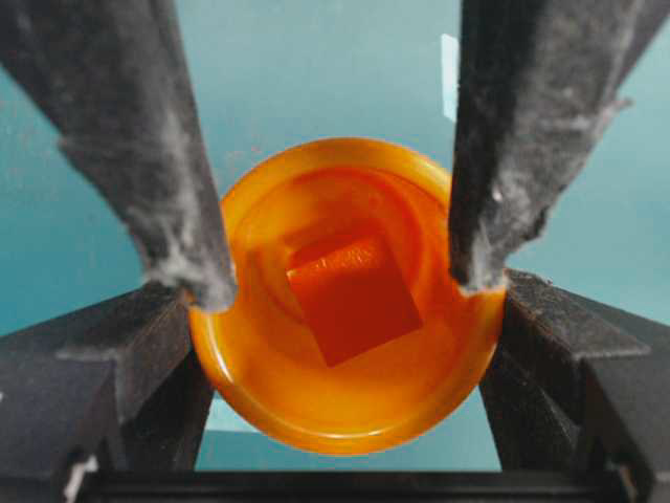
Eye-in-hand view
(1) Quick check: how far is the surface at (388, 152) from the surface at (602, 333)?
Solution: 0.043 m
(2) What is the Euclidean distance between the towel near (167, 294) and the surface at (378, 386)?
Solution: Not in view
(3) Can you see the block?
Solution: Yep
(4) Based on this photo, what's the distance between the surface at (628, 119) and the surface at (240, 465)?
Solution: 0.211 m
